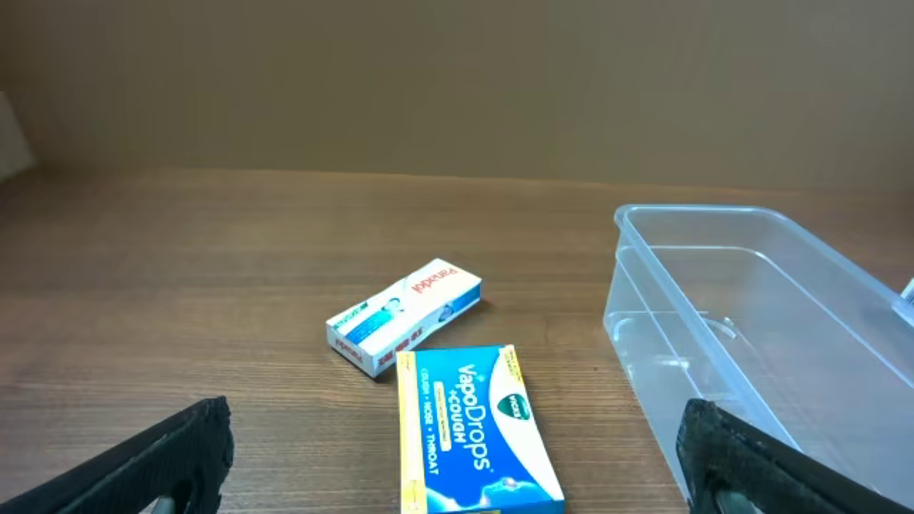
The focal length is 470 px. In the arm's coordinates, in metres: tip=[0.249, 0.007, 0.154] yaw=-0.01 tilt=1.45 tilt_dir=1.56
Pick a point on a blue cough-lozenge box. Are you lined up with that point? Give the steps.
Blue cough-lozenge box: at (474, 459)
Where the gripper would land if lowered vertically: below the image
Error right in the image ≈ 0.016 m
Error up in the image ≈ 0.085 m
Image right, in the arm's axes = (cos(yaw), sin(yaw)) = (cos(-0.01), sin(-0.01)) = (1.000, -0.010)
Image up, in the arm's axes = (-sin(yaw), cos(yaw)) = (0.010, 1.000)
Move = error right × image right + error up × image up = 0.016 × (1.000, -0.010) + 0.085 × (0.010, 1.000) = (0.017, 0.085) m
Target = tip + move = (0.249, 0.007) + (0.017, 0.085) = (0.266, 0.092) m
Length of the move = √(0.017² + 0.085²) = 0.087 m
Lined up (within 0.02 m)? 0.087 ≥ 0.02, so no
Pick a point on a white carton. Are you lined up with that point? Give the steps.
White carton: at (379, 329)
Where the gripper would land if lowered vertically: below the image
Error right in the image ≈ -0.049 m
Error up in the image ≈ 0.184 m
Image right, in the arm's axes = (cos(yaw), sin(yaw)) = (cos(-0.01), sin(-0.01)) = (1.000, -0.010)
Image up, in the arm's axes = (-sin(yaw), cos(yaw)) = (0.010, 1.000)
Move = error right × image right + error up × image up = -0.049 × (1.000, -0.010) + 0.184 × (0.010, 1.000) = (-0.047, 0.184) m
Target = tip + move = (0.249, 0.007) + (-0.047, 0.184) = (0.202, 0.191) m
Length of the move = √((-0.047)² + 0.184²) = 0.190 m
Lined up (within 0.02 m)? 0.190 ≥ 0.02, so no
